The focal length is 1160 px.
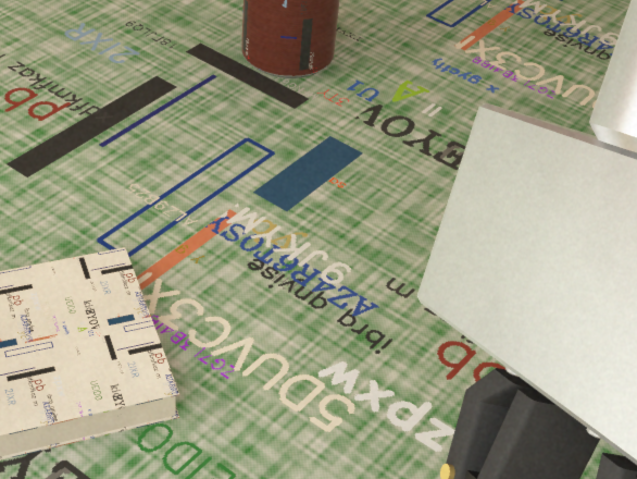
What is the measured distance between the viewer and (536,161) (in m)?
0.268

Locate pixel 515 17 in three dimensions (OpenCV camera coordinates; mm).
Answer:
(169, -190, 1000)

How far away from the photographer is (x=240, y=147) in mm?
836

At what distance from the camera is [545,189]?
0.862 ft

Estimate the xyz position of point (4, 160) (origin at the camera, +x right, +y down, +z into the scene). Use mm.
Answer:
(-218, -55, 805)

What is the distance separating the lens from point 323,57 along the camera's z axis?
0.903 meters

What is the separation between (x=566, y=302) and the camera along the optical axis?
24.7 centimetres

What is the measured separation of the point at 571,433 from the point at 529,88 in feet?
2.217

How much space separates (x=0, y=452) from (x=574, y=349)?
1.462 feet

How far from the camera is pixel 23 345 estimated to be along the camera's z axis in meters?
0.653

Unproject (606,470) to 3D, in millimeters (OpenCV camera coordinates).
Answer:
(59, 47, 239)

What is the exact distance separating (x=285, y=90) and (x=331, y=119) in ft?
0.158

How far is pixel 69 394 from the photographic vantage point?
62.9cm

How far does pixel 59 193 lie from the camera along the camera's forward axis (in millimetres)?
784

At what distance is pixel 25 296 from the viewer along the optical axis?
2.235 feet
